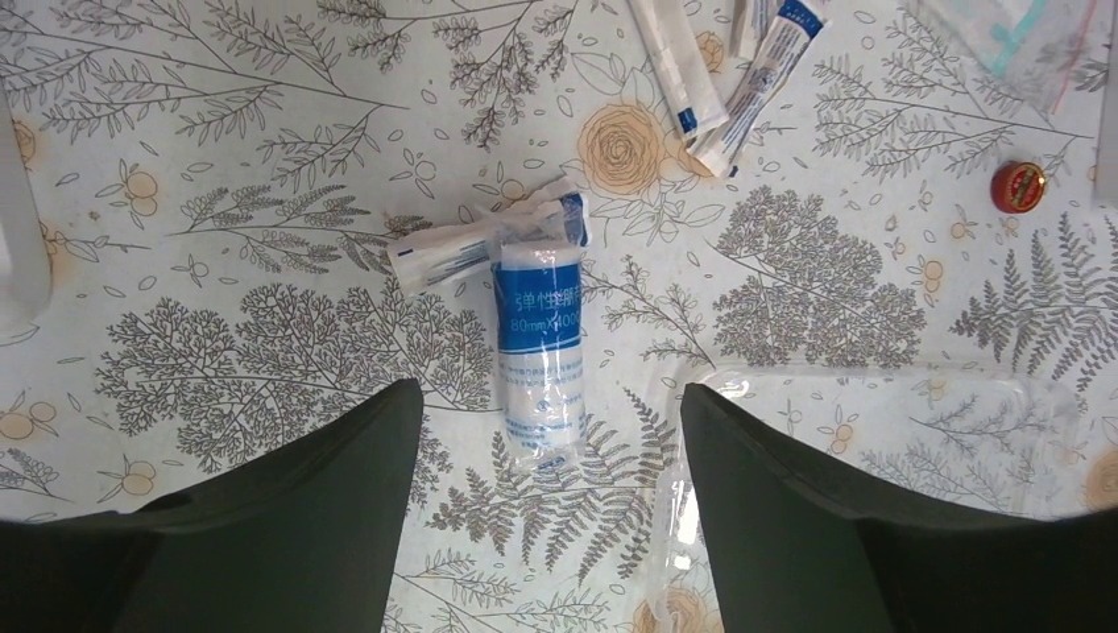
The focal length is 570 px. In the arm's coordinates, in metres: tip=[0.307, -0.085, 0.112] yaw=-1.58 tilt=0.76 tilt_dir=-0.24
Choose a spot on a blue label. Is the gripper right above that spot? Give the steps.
Blue label: pixel (537, 293)
Spot straight below the gripper: (514, 344)
Gap right in the picture ≈ 0.008 m
Gap up in the picture ≈ 0.020 m
Picture right, in the arm's axes = (cos(yaw), sin(yaw)) = (cos(-1.58), sin(-1.58)) = (-0.009, -1.000)
Picture up, in the arm's axes = (-sin(yaw), cos(yaw)) = (1.000, -0.009)
Move = gap right × picture right + gap up × picture up = 0.008 × (-0.009, -1.000) + 0.020 × (1.000, -0.009) = (0.020, -0.008) m
New position = tip + move = (0.307, -0.085) + (0.020, -0.008) = (0.327, -0.093) m
Length of the move = √(0.020² + (-0.008)²) = 0.022 m
Lined up (within 0.02 m)? 0.022 ≥ 0.02, so no
